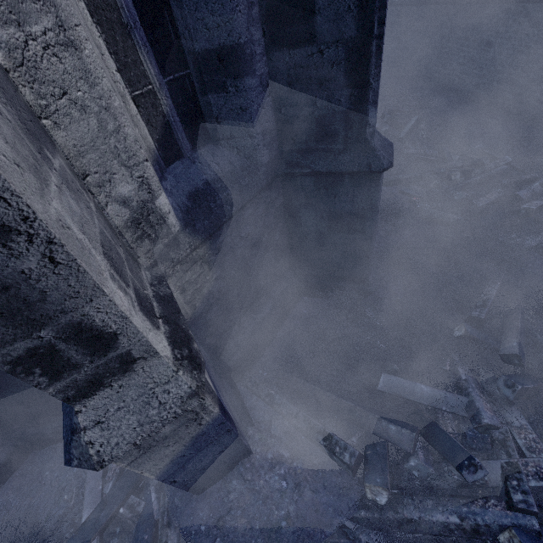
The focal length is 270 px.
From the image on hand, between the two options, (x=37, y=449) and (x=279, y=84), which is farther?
(x=37, y=449)

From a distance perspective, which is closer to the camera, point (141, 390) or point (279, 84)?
point (141, 390)

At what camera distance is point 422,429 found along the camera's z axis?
2.88 m

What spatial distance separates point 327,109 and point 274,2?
3.32ft

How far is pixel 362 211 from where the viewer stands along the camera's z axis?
3.57 metres

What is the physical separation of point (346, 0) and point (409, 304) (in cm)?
366

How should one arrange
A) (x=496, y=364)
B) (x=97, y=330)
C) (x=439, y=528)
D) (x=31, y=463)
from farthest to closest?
(x=31, y=463) → (x=496, y=364) → (x=439, y=528) → (x=97, y=330)

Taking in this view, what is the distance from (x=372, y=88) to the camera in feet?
8.89

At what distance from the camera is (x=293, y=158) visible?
3.38m

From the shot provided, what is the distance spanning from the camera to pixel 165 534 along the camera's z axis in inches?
109

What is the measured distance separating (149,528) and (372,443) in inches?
99.2

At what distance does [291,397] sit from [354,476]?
120 centimetres

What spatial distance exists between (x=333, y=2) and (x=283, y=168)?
60.2 inches

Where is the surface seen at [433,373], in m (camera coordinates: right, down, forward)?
(2.03, 1.28, 3.39)

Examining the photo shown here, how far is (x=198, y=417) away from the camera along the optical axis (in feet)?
6.11

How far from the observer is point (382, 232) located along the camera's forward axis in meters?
5.87

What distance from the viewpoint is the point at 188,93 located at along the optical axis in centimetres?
271

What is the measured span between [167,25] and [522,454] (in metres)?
5.14

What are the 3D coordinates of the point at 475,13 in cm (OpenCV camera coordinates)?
(708, -896, 941)

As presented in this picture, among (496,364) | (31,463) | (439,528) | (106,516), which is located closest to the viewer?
(439,528)

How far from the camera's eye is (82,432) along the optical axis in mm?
1399

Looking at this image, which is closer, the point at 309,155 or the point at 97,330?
the point at 97,330

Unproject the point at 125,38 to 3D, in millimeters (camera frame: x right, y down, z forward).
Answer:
(-1127, -1793, 2090)
